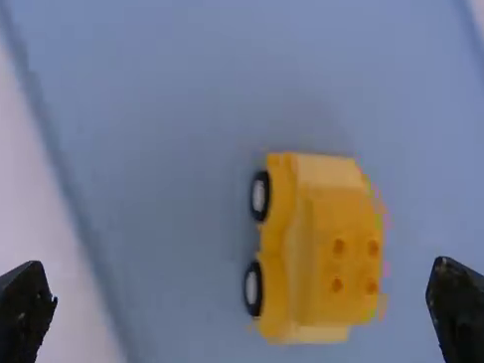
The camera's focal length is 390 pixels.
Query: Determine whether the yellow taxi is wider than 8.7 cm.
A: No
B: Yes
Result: A
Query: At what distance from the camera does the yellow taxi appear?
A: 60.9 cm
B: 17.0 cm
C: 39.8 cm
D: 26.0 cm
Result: B
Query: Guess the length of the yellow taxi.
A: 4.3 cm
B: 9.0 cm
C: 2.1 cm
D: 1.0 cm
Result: B
